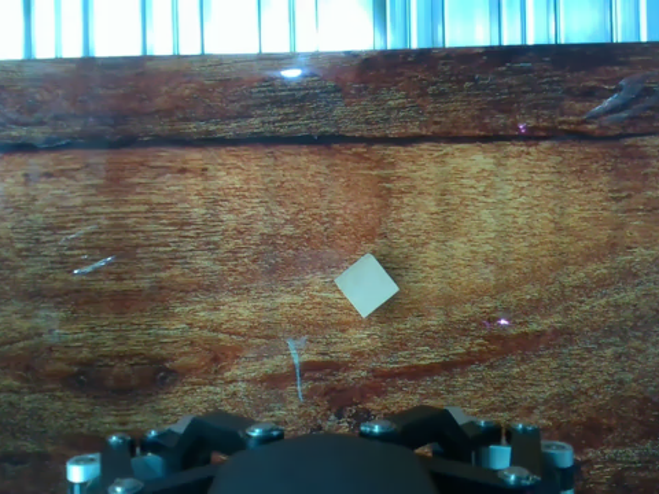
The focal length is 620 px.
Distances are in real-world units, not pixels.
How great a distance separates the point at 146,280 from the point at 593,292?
30.6 centimetres

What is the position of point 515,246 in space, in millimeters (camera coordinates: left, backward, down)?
(-128, -427, 0)

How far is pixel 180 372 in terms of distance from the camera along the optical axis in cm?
42.3

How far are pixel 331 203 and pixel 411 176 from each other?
0.058 m

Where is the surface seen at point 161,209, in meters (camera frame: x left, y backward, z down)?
(0.114, -0.423, -0.026)

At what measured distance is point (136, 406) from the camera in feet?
1.389

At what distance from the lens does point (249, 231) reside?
0.424 meters

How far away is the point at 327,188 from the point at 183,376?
161mm

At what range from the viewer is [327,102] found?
1.392ft

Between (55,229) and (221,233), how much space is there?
0.366ft

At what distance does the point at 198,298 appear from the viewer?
16.67 inches

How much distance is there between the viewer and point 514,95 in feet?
1.399

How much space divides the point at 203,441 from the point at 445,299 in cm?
30.0

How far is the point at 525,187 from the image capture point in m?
0.427

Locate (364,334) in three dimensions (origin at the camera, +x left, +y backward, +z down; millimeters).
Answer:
(-24, -425, 60)

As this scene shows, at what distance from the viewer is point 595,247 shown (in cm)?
42.8

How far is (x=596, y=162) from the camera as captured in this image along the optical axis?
427 mm

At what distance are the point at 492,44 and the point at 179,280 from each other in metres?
0.269
